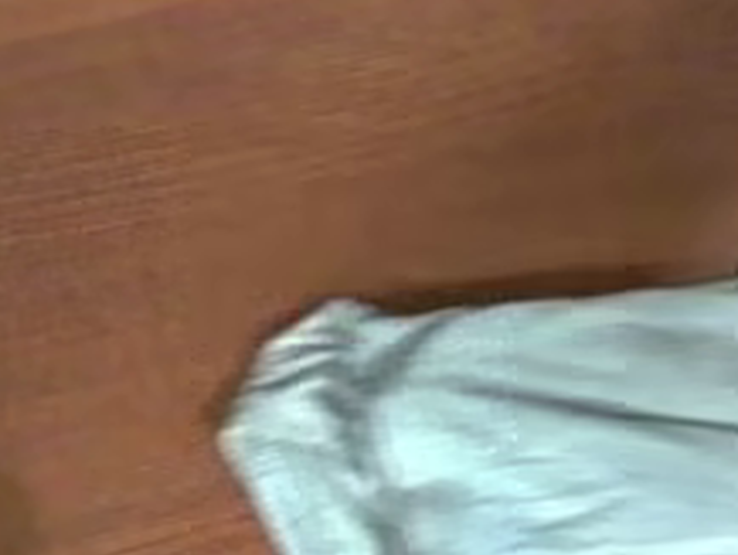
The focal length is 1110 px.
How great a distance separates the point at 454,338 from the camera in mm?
505

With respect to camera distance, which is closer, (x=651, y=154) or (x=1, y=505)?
(x=1, y=505)

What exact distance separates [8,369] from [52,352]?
0.022 m

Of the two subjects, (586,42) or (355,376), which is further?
(586,42)

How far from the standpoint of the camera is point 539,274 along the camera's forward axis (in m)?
0.522

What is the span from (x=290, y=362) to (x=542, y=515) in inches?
5.03

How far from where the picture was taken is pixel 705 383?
51.5 centimetres

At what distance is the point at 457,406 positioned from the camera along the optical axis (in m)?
0.497

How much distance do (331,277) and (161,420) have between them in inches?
4.00

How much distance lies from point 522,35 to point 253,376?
0.682ft

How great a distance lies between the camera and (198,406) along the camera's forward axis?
0.494 metres

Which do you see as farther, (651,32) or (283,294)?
(651,32)

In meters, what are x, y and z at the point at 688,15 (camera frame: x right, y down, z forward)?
(0.148, -0.124, 0.557)

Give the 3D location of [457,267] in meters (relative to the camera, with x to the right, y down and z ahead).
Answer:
(0.038, -0.004, 0.519)

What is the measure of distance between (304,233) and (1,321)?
0.480 feet

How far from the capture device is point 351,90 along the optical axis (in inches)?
21.03

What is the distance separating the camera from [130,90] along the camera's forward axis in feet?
1.721

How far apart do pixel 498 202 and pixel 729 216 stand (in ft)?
0.343

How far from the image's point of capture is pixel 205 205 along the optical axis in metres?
0.515

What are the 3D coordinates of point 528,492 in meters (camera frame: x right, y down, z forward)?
(0.067, 0.093, 0.495)

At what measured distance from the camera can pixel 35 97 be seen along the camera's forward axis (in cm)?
52.0
